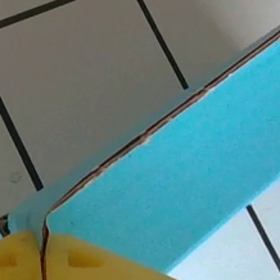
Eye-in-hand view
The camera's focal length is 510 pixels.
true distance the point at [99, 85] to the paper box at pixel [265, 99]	13.9 cm
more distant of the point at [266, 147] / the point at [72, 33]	the point at [72, 33]
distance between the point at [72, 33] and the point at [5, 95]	5.0 cm
